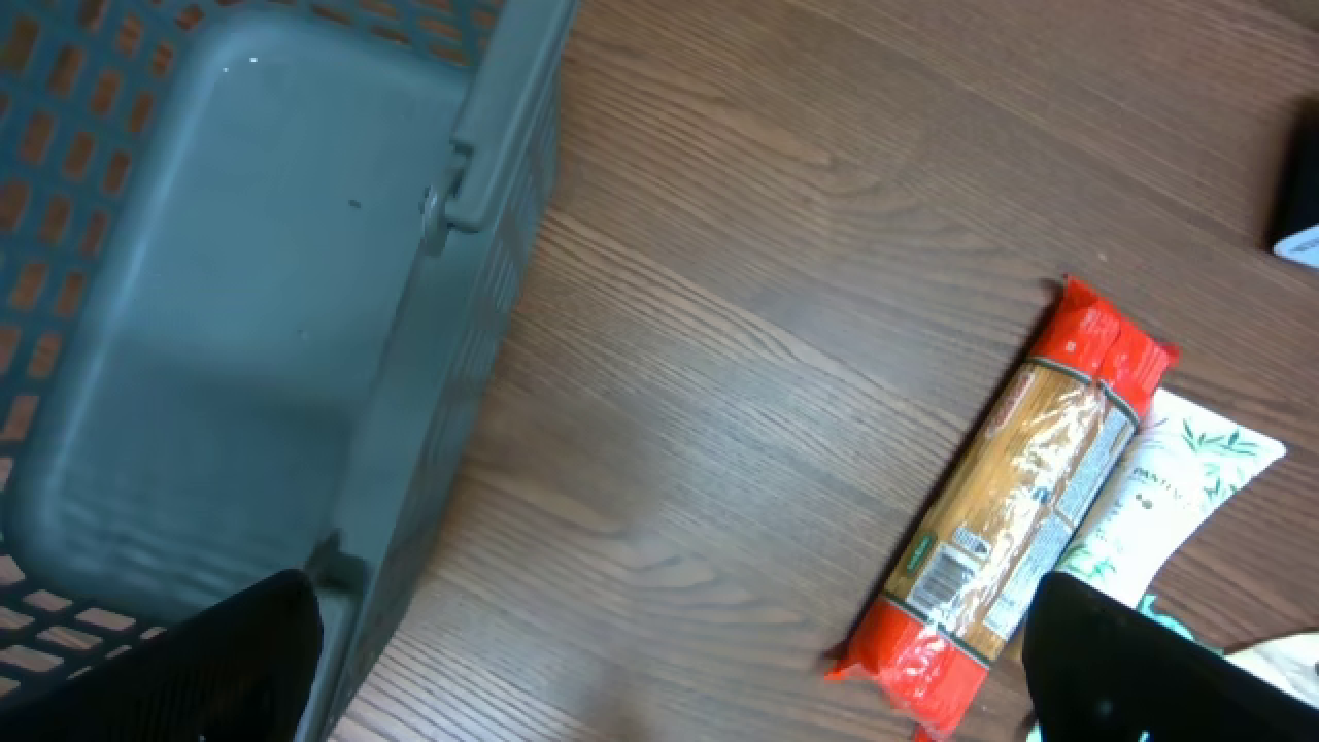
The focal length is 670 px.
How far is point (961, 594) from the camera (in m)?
0.402
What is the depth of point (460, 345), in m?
0.165
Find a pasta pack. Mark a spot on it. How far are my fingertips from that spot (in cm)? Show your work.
Where the fingertips would meet: at (655, 610), depth: about 9.5 cm
Pasta pack: at (1021, 506), depth: about 40.7 cm
Ahead = object depth - fingertip depth = 40.7 - 9.5 = 31.2 cm
Right of the fingertips: about 22.0 cm
Down from the fingertips: about 4.8 cm
Distance = sqrt(ahead^2 + right^2 + down^2) = sqrt(31.2^2 + 22.0^2 + 4.8^2) = 38.5 cm
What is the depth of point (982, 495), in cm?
41.5
